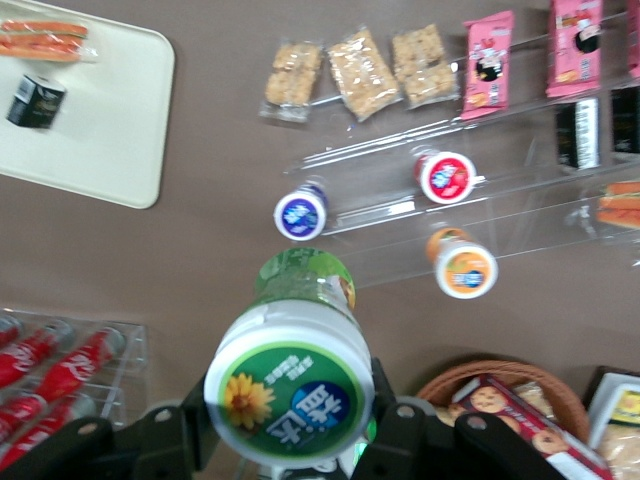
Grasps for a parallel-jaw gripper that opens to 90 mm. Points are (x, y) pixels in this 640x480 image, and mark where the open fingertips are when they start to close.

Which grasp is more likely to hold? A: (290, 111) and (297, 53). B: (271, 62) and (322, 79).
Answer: B

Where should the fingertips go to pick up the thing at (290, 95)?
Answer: [[266, 73], [321, 88]]

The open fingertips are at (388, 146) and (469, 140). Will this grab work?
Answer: No

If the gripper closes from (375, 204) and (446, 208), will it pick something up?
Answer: No

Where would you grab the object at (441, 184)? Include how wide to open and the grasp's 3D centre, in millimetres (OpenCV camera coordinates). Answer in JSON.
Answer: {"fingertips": [[426, 205], [458, 144]], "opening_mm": 75, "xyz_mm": [134, -74, 438]}

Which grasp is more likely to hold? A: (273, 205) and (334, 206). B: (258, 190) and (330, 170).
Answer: A

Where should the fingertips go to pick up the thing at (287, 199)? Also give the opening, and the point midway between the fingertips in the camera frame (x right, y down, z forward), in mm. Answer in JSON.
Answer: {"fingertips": [[277, 192], [330, 230]], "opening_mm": 77, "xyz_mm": [-24, -34, 461]}

